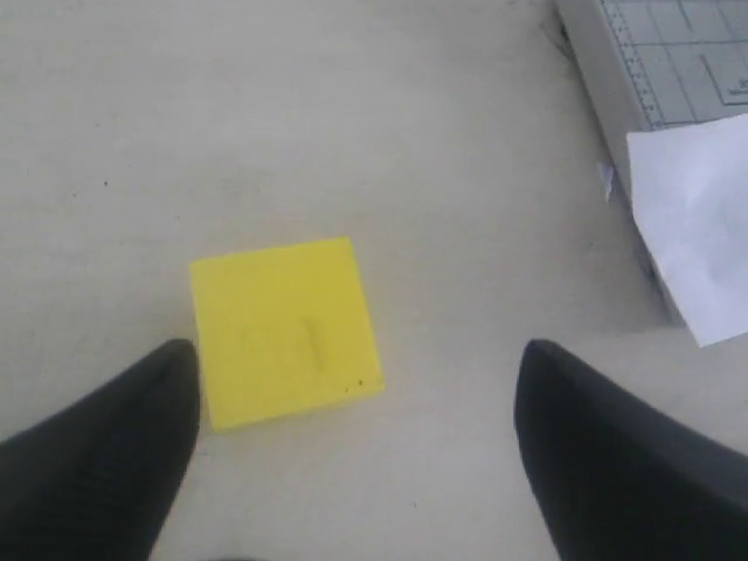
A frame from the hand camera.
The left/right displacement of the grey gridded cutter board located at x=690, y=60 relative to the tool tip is 17.3 cm to the right.
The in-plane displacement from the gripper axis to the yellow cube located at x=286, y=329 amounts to 3.2 cm to the left and 2.3 cm down.
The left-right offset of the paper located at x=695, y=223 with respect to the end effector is 15.2 cm to the right.
